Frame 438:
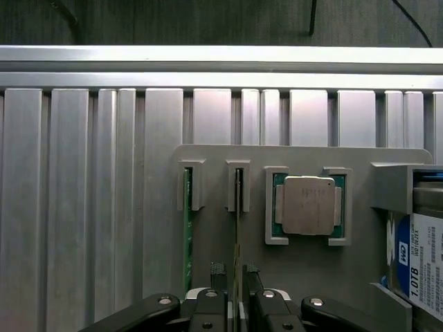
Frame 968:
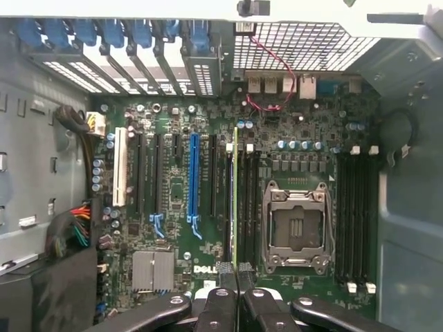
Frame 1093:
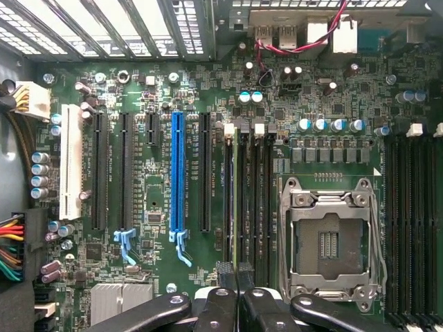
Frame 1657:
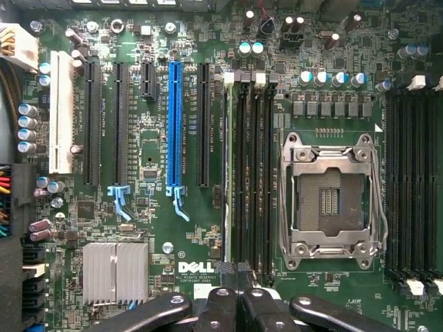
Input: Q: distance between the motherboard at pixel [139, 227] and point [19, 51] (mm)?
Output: 148 millimeters
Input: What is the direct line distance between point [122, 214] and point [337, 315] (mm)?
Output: 150 millimeters
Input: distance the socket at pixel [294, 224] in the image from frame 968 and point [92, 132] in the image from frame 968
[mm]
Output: 239 millimeters
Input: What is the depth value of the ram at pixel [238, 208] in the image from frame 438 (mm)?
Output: 187 millimeters
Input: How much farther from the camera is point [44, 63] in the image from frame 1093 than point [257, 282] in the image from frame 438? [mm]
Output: 88 millimeters
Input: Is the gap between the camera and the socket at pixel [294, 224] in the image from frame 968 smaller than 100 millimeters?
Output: no
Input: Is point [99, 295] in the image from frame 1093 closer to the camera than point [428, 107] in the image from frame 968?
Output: yes
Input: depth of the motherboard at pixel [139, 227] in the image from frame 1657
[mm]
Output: 206 millimeters
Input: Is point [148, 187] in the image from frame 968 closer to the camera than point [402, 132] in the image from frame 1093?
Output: no
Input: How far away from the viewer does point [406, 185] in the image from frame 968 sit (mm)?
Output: 263 millimeters
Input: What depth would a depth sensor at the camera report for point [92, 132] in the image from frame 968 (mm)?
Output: 284 millimeters
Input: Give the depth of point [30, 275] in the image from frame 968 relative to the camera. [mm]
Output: 193 millimeters
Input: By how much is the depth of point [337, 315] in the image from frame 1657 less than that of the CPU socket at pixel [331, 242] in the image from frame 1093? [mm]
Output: 125 millimeters
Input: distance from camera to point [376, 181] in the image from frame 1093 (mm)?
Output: 210 millimeters
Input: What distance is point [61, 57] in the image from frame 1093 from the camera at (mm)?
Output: 209 millimeters
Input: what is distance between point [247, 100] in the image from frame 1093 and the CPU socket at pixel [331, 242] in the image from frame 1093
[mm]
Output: 126 millimeters
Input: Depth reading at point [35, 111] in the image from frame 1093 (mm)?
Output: 199 millimeters
